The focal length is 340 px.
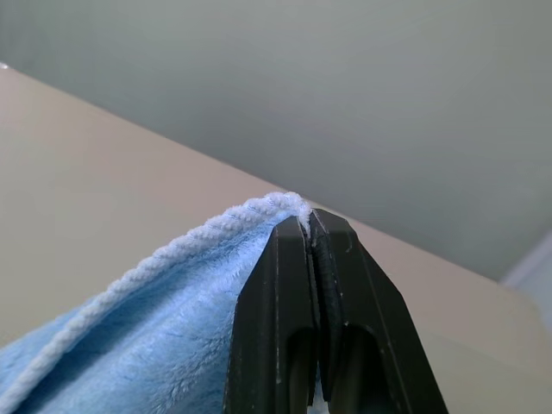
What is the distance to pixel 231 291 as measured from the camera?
0.092m

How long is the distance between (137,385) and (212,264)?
3.6cm

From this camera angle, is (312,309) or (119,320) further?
(119,320)

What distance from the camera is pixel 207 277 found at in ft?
0.315

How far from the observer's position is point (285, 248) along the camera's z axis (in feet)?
0.248

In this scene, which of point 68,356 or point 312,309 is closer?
point 312,309

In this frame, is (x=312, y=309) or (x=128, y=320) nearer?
(x=312, y=309)

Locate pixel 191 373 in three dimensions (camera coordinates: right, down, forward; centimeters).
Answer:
(-2.0, 4.2, 8.5)

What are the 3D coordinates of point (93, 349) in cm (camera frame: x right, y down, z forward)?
(-5.3, 4.3, 10.0)

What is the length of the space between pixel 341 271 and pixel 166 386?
0.176 feet

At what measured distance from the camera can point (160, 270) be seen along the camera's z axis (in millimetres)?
96

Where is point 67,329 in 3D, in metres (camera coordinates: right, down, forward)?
(-0.060, 0.036, 0.098)

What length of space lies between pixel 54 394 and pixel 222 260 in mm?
64

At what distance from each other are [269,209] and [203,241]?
0.066ft

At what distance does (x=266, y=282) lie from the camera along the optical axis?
0.069 meters

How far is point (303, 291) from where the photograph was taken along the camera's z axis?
66 mm

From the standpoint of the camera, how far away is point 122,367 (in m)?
0.089

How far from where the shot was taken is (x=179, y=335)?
89mm

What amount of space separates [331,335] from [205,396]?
1.59 inches

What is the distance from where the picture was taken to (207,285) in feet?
0.310
